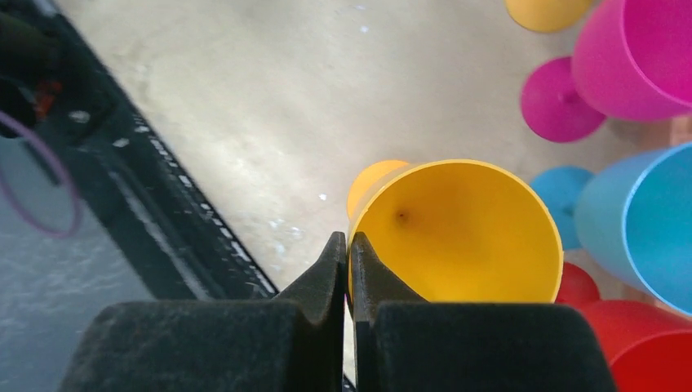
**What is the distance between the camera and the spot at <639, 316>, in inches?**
7.3 inches

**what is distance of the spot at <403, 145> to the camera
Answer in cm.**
33.5 centimetres

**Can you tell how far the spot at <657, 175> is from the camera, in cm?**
20.4 centimetres

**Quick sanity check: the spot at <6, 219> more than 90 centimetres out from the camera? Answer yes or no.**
no

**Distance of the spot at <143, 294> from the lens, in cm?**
37.9 centimetres

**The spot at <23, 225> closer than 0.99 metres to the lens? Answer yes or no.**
yes

